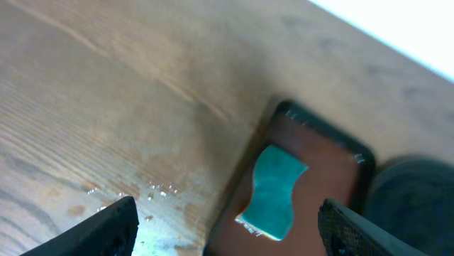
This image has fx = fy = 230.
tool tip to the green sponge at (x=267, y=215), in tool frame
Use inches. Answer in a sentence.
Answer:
To bring the fingertips to the green sponge, the gripper must move 2.1 in right, 6.9 in down and 6.3 in forward.
